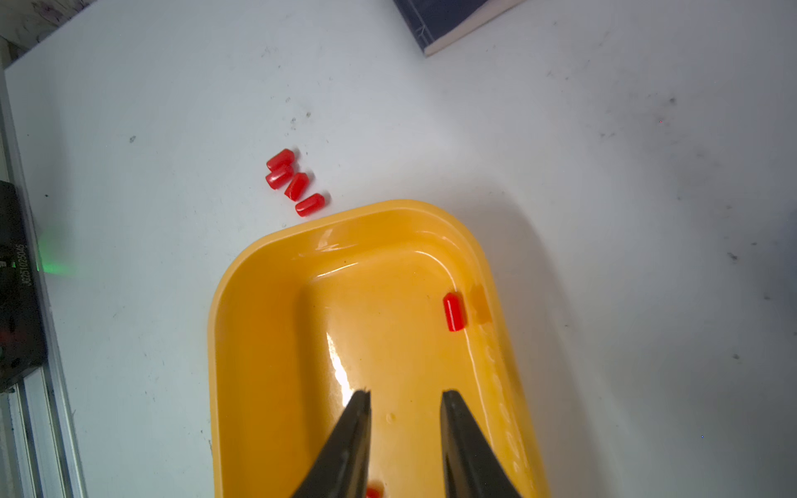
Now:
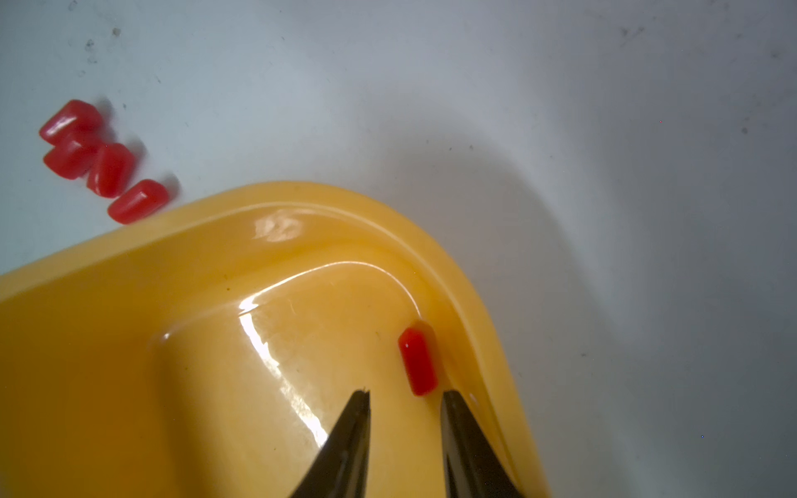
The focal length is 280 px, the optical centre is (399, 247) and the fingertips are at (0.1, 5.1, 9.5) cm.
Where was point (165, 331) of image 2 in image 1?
[307, 282]
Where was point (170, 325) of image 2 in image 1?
[311, 279]
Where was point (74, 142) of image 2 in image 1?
[282, 171]
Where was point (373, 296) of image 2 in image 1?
[428, 273]
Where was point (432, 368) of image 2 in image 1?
[461, 313]
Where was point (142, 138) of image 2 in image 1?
[313, 170]
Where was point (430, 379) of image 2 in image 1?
[459, 319]
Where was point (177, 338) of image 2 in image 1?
[313, 287]
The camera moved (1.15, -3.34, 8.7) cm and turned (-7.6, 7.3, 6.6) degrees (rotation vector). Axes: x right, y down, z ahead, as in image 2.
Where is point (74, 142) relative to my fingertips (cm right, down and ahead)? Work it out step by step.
In image 1: (282, 171)
Lens distortion: small
Corrected for the turn = (282, 171) rotated by (7.6, -7.3, -6.6) degrees = (219, 141)
Shift in x = 219 - 74 = 145 px
Pixels from centre = 219 - 399 = -180 px
Depth = (focal length × move right - pixels from centre × move ahead) / shift = (280 × 1.15 - (-180) × 8.7) / 145 = (322 - (-1566)) / 145 = 1888 / 145 = 13.0 cm
Right of the camera ≈ -15.2 cm
Down from the camera ≈ -4.5 cm
From the fingertips = (right, down, depth) - fingertips = (-15.2, -4.5, 13.0) - (0.1, 5.1, 9.5) = (-15.3, -9.6, 3.5) cm
Between the fingers? no
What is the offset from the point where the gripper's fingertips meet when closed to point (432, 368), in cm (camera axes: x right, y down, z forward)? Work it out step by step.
In image 1: (461, 313)
Lens distortion: small
Corrected for the turn = (461, 313) rotated by (7.6, -7.3, -6.6) degrees = (428, 269)
Shift in y = 269 - 368 = -99 px
Pixels from centre = 269 - 247 = 22 px
Depth = (focal length × move down - pixels from centre × move ahead) / shift = (280 × (-3.34) - 22 × 8.7) / (-99) = (-935.2 - 191.4) / (-99) = -1126.6 / (-99) = 11.4 cm
Right of the camera ≈ 1.3 cm
Down from the camera ≈ 4.6 cm
From the fingertips = (right, down, depth) - fingertips = (1.3, 4.6, 11.4) - (0.1, 5.1, 9.5) = (1.2, -0.5, 1.9) cm
Between the fingers? no
